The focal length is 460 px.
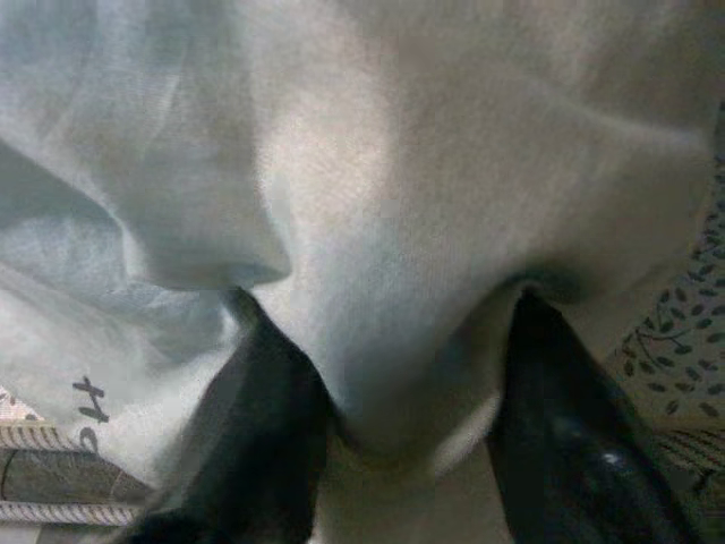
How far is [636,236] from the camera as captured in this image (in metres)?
0.063

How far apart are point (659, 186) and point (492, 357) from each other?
3.2 centimetres

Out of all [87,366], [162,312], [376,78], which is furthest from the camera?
[87,366]

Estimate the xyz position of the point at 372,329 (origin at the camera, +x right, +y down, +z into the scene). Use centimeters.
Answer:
(0.1, 0.8, 5.9)

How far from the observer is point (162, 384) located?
0.112 m

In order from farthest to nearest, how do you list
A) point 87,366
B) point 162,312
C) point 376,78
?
point 87,366
point 162,312
point 376,78

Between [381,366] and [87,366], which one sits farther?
[87,366]

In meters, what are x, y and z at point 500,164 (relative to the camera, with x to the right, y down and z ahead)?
(0.016, -0.012, 0.055)

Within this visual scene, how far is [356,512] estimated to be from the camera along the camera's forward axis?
3.25 inches

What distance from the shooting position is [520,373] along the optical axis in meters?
0.064

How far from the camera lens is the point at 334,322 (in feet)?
0.198

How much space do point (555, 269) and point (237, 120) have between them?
4.7 centimetres

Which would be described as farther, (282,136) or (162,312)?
(162,312)

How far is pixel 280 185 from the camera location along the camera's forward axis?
60mm

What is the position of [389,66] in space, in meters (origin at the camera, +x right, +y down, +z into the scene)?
(0.003, -0.023, 0.054)

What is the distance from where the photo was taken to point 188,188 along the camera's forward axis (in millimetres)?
62

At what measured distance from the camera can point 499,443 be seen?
69 mm

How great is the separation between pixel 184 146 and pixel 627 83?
59mm

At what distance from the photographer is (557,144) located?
0.056 metres

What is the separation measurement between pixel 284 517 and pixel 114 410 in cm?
9.3

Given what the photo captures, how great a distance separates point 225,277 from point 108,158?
2.3cm

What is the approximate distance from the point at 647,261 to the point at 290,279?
5.3 cm

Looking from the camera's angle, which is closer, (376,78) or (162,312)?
(376,78)
